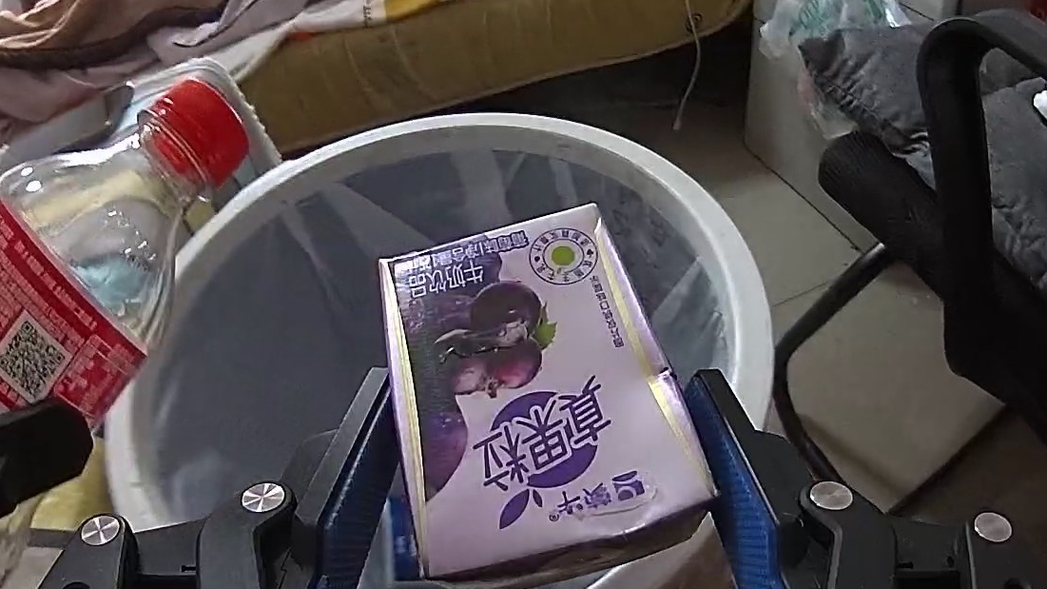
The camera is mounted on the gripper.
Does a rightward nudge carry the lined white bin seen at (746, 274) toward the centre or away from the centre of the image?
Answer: Away from the centre
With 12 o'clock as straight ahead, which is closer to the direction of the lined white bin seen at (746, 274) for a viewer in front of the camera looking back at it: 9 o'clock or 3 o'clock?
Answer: 9 o'clock
